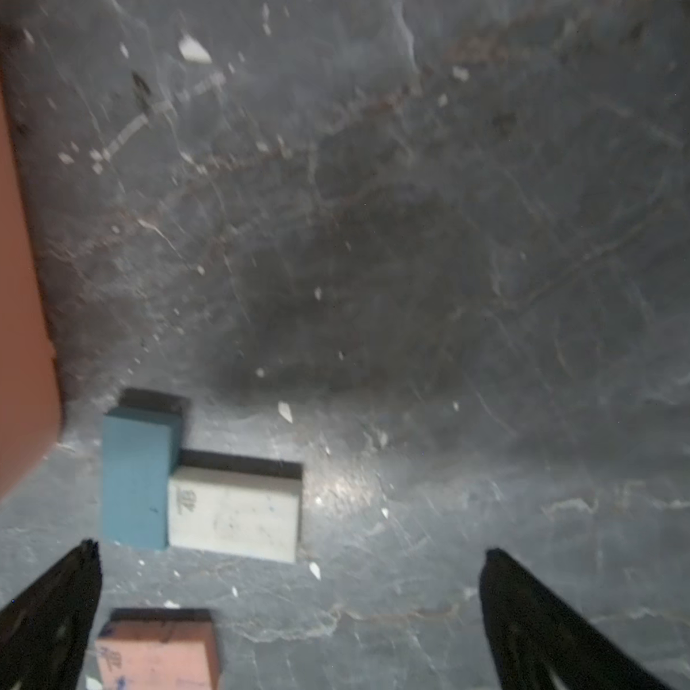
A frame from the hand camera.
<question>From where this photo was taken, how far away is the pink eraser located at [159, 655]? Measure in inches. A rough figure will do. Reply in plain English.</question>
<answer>Seen from the camera, the pink eraser located at [159, 655] lies at a depth of 6 in.</answer>
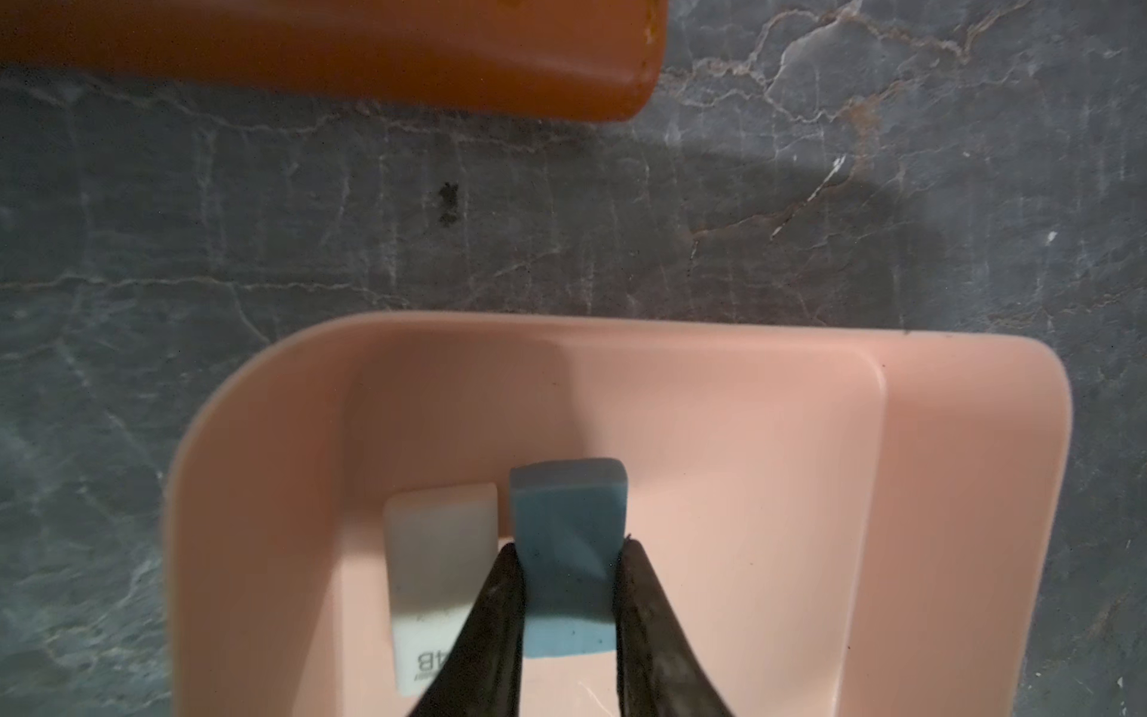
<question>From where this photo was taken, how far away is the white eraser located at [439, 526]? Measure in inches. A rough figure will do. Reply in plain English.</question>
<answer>Seen from the camera, the white eraser located at [439, 526] lies at a depth of 3 in.</answer>
